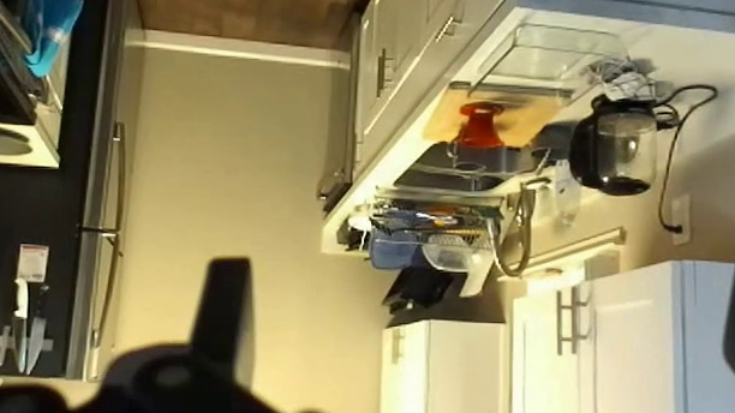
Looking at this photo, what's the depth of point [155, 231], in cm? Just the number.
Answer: 439.0
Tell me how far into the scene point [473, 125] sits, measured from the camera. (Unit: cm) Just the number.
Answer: 256.3
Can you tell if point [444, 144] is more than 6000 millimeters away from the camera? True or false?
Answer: false
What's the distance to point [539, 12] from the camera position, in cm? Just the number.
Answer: 183.4
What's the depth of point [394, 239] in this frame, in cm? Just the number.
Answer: 377.7
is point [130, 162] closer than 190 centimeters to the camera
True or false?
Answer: false
